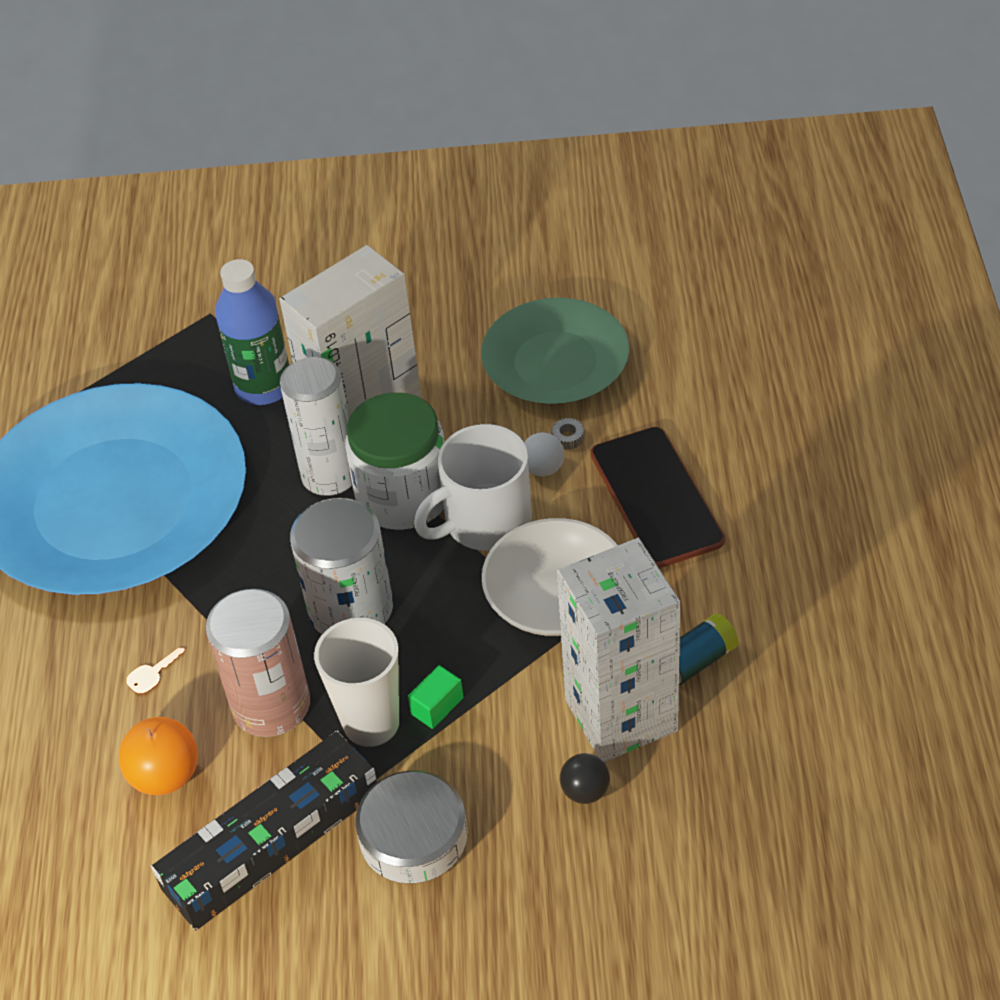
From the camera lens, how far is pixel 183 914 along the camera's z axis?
4.623 feet

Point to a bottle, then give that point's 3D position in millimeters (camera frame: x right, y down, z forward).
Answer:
(251, 334), at (-228, -152, 1691)

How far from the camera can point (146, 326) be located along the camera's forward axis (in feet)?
6.04

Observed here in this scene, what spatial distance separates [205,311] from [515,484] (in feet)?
1.47

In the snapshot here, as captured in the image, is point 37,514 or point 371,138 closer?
point 37,514

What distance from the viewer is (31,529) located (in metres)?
1.67

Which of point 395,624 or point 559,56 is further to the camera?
point 559,56

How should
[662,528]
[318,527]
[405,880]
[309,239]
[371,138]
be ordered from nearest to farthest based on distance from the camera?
[405,880] → [318,527] → [662,528] → [309,239] → [371,138]

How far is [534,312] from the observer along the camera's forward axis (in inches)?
70.81

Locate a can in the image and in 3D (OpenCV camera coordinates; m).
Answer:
(258, 662), at (-0.188, 0.127, 1.434)

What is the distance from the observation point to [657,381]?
1749 mm

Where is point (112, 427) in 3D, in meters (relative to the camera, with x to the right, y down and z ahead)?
(-0.367, -0.069, 1.744)

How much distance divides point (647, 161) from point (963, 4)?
1.72 meters

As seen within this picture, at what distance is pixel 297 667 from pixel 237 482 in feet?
0.83

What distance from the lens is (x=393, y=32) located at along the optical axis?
11.413 ft

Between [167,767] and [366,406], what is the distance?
0.37m

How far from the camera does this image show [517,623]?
1.54 meters

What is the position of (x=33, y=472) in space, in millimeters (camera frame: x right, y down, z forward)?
(-434, -26, 1714)

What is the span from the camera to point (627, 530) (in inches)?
64.36
